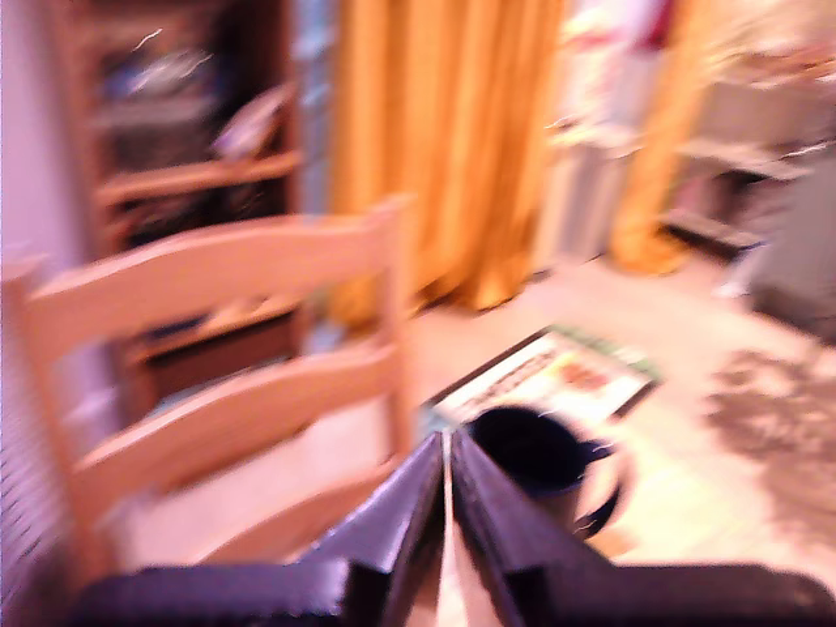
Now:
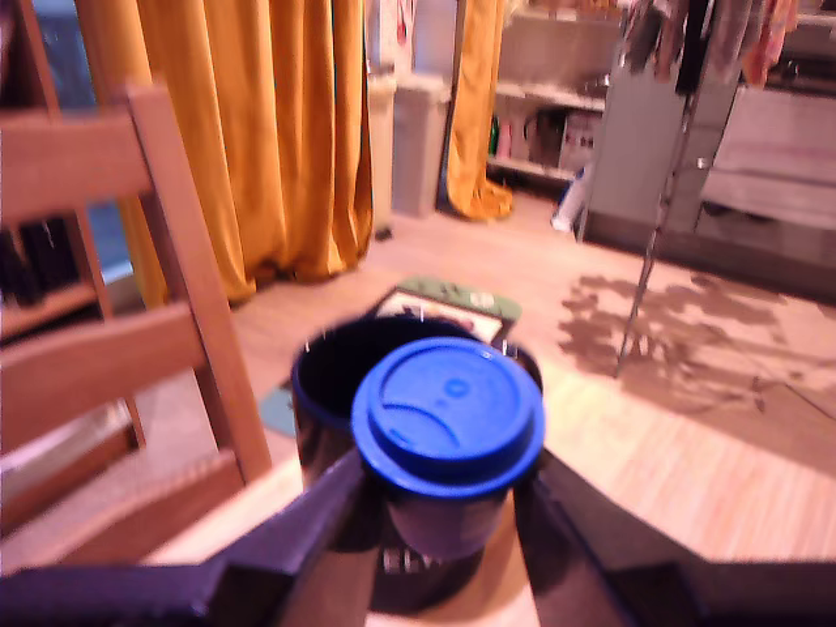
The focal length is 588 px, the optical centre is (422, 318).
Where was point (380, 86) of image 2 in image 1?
[561, 141]
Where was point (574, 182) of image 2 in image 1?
[751, 249]
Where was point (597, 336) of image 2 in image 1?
[746, 416]
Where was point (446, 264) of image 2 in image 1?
[598, 314]
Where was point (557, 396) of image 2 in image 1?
[653, 481]
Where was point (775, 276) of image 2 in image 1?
out of view
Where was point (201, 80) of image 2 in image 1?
[406, 133]
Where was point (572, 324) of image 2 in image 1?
[721, 399]
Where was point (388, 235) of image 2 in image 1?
[545, 277]
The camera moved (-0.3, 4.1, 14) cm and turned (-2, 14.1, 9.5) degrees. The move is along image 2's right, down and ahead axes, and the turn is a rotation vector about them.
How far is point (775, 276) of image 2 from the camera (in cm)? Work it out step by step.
In image 1: out of view, so can't triangulate
Estimated depth ≈ 195.7 cm
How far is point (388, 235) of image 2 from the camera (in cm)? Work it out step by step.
In image 1: (545, 277)
Lens distortion: small
Without the rotation = (545, 277) rotated by (2, -14.1, -9.5) degrees = (389, 250)
Parallax in y = 250 - 235 = 15 px
Pixels from centre = 250 - 318 = -68 px
Depth = (focal length * move down - pixels from centre * move ahead) / parallax = (588 * 4.1 - (-68) * 14) / 15 = (2410.8 - (-952)) / 15 = 3362.8 / 15 = 224.2 cm
